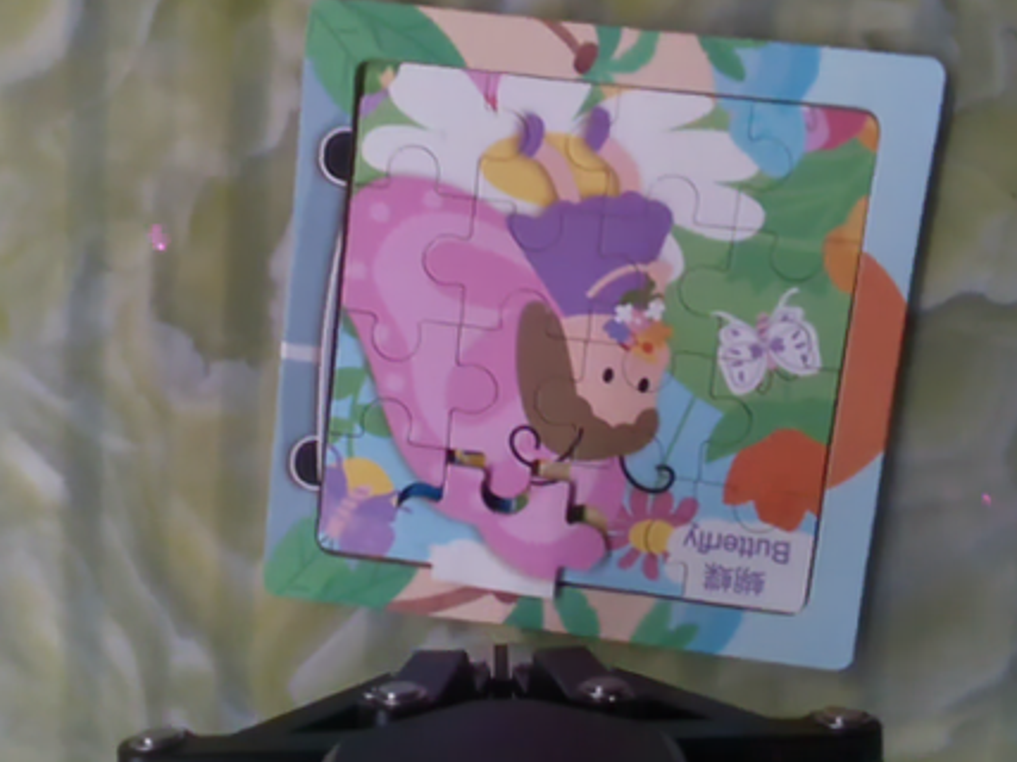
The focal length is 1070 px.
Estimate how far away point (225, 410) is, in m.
0.274
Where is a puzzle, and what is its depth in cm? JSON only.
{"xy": [627, 222], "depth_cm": 25.6}
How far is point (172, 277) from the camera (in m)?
0.270
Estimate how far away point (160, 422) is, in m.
0.275
